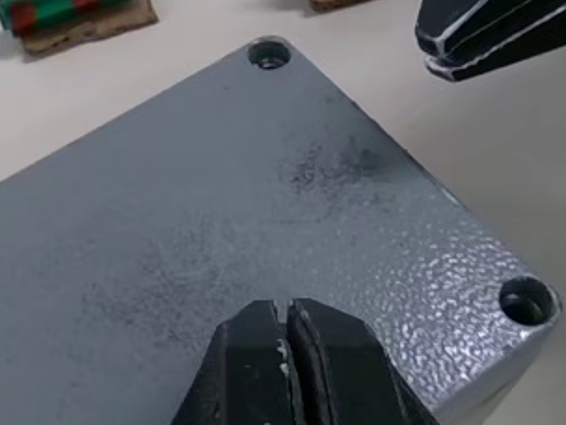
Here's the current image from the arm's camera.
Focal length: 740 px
1. What's the depth to the lid seen at (233, 269) in cm?
It's 11.3 centimetres away.
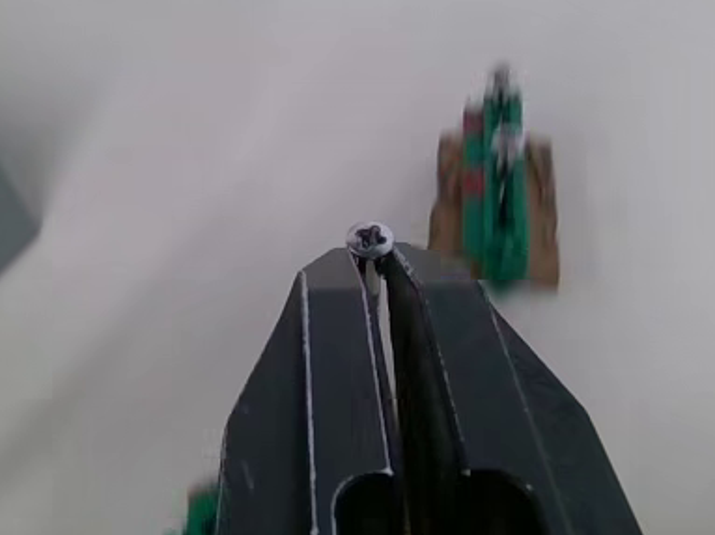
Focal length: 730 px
2. What's the depth to the point at (49, 172) in cm?
It's 18.0 centimetres away.
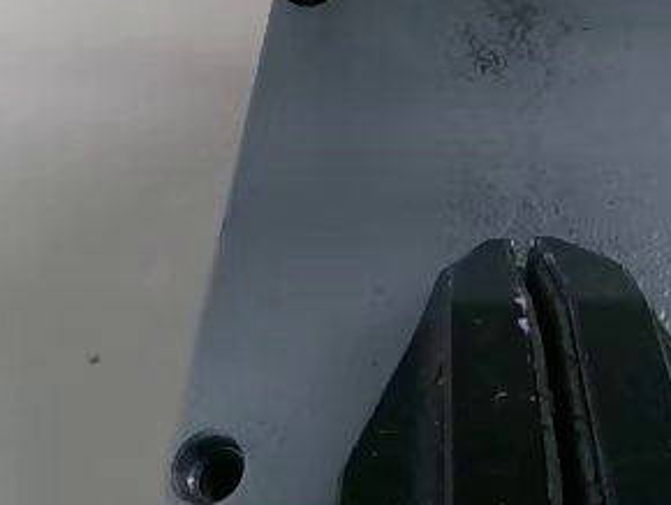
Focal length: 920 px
3. What's the depth to the point at (102, 362) in cm?
It's 16.7 centimetres away.
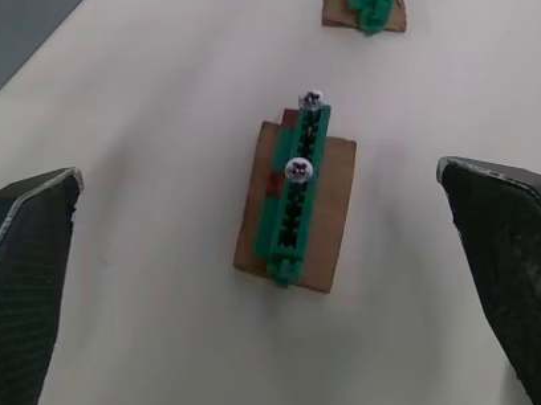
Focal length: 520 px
4. What's the depth to the point at (334, 7) in cm?
It's 16.9 centimetres away.
